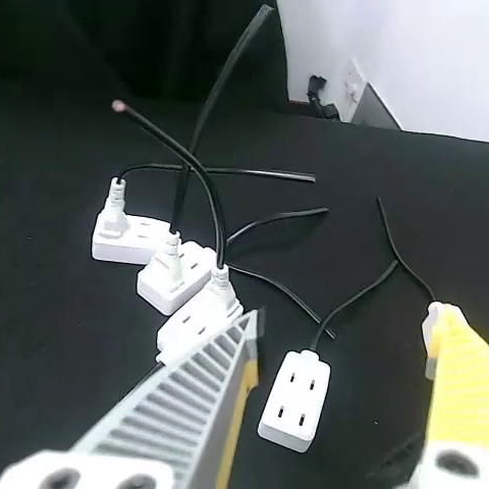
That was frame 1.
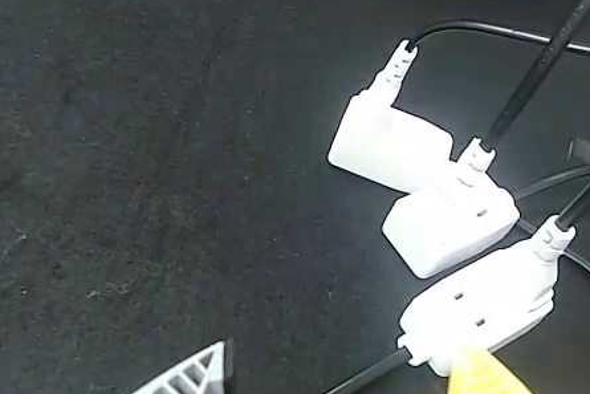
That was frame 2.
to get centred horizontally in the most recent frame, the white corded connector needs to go left.
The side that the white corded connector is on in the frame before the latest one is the left.
